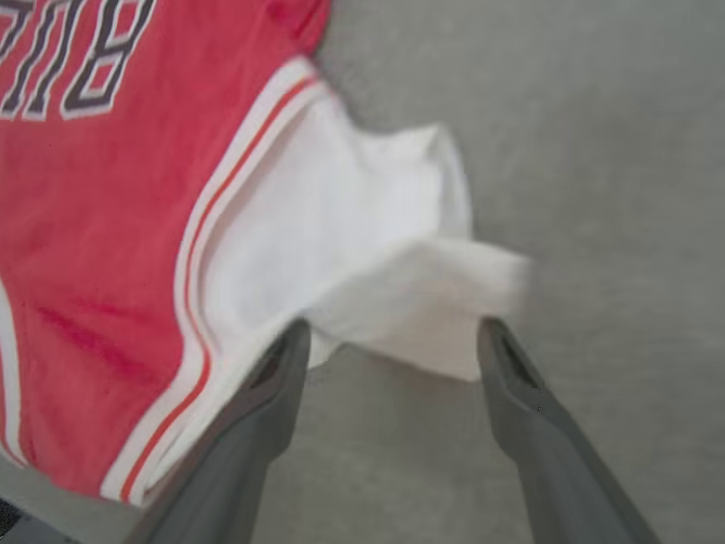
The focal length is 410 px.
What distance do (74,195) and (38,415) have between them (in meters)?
0.086

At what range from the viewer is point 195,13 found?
0.155 meters

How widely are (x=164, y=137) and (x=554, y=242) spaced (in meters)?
0.146

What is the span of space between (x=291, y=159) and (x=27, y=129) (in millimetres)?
126

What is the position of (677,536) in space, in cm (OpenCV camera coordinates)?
(9.9, 8.3, 12.3)

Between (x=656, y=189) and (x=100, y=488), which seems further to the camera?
(x=100, y=488)

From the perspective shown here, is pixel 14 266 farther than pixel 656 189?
Yes

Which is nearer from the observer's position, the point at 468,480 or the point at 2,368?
the point at 468,480

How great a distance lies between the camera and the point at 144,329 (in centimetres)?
15.6

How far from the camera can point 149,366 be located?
0.156 metres

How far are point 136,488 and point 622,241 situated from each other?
0.614ft

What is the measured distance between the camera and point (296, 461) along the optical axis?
6.01 inches

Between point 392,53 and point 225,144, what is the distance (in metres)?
0.067

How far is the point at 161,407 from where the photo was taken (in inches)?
5.90

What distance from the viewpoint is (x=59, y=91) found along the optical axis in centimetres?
17.2

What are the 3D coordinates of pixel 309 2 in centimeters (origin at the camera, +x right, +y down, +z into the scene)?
(-1.9, -9.5, 14.3)

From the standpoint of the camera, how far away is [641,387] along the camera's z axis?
12.6 cm

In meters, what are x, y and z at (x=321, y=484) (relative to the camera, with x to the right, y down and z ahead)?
(-0.015, 0.076, 0.151)

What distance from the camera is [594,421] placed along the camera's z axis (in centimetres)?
13.0

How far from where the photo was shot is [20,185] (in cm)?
17.6

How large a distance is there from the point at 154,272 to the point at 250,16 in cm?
9.9
